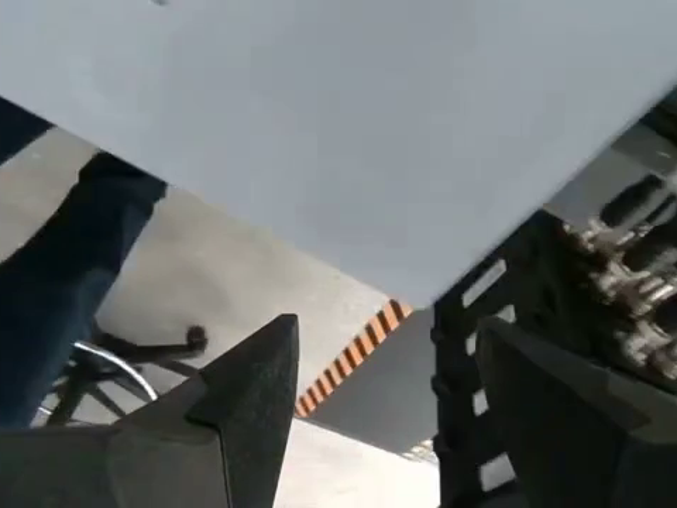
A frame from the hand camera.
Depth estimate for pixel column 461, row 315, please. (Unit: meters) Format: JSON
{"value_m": 0.33}

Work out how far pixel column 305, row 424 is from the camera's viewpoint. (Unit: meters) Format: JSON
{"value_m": 1.69}

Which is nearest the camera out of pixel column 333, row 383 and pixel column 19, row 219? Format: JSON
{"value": "pixel column 19, row 219"}

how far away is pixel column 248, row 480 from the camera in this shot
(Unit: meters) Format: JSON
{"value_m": 0.07}

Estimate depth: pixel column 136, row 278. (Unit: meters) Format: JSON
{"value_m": 1.26}

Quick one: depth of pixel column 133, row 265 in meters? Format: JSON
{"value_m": 1.23}

